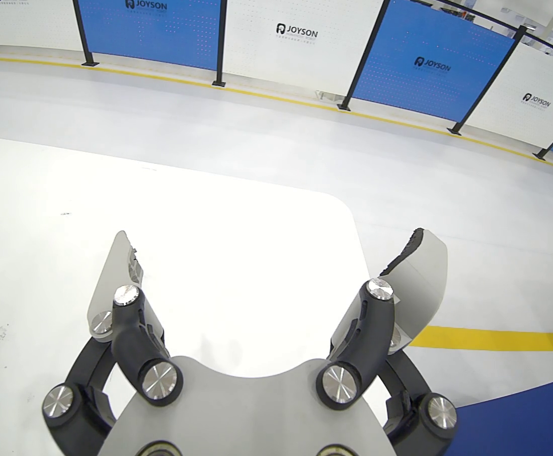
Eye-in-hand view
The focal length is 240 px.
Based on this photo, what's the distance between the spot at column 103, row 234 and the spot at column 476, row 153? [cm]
334.6 centimeters
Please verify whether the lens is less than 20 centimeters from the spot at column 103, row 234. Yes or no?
no
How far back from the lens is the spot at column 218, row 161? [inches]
61.5 inches
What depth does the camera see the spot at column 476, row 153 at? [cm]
257.3 centimeters
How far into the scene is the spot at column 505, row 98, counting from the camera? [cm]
254.4 centimeters
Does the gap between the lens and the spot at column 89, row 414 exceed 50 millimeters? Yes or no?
yes
